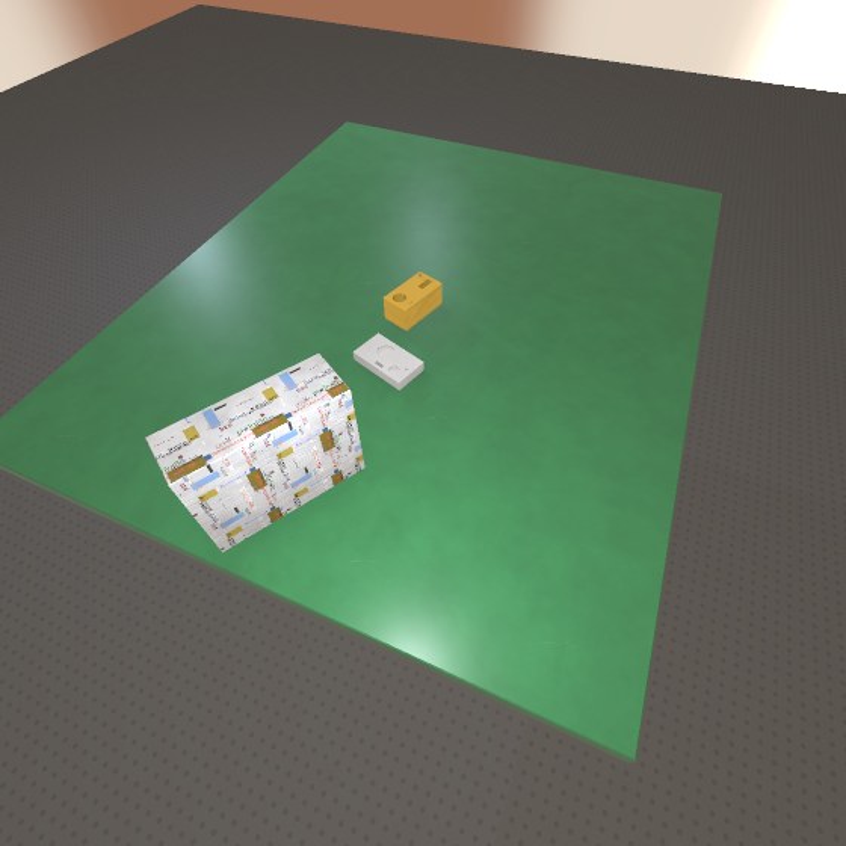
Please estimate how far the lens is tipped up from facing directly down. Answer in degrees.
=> 37
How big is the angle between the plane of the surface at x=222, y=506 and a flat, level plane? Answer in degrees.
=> 90
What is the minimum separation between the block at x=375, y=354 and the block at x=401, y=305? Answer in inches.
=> 2.2
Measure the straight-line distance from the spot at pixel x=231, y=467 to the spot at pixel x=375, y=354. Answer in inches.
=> 15.8
